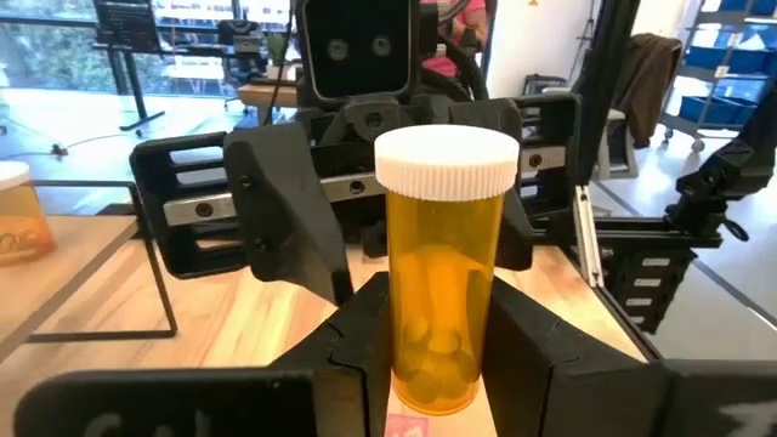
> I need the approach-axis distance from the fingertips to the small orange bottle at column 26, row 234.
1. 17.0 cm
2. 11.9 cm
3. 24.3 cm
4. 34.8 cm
1
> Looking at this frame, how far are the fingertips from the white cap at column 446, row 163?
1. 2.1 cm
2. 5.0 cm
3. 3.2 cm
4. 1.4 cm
2
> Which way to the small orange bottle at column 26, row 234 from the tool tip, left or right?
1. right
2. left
2
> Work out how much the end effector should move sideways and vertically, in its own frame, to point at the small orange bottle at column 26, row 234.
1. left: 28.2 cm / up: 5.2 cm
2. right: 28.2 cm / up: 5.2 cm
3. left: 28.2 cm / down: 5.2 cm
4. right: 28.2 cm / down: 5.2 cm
3
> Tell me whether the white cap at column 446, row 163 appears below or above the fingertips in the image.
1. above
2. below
1
